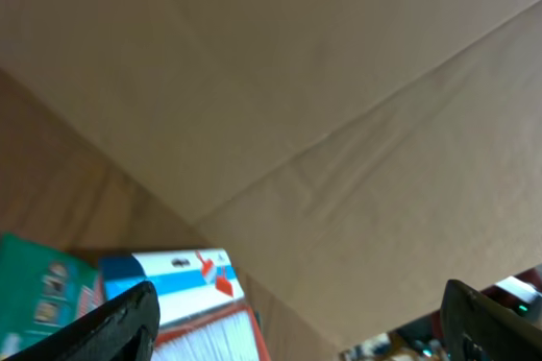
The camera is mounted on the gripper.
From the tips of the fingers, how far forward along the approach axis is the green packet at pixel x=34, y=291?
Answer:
3.9 in
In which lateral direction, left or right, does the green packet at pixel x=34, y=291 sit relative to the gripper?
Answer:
left
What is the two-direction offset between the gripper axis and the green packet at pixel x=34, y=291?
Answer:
6.8 in to the left / 3.3 in down
